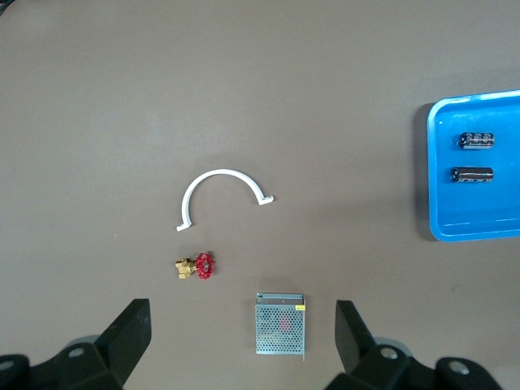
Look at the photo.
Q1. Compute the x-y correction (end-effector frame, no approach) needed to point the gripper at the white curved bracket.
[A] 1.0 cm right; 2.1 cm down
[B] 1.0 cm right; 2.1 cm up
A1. [B]

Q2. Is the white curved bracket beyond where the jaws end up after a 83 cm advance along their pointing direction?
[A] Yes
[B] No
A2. [B]

